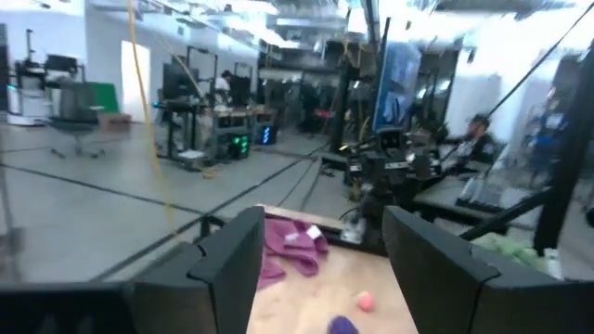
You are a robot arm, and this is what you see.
the point at (411, 200) range from camera ... 102 centimeters
far object the point at (579, 263) vs the point at (13, 114) ... The point at (13, 114)
real distance the point at (579, 263) to the point at (573, 45) ... 240 centimeters
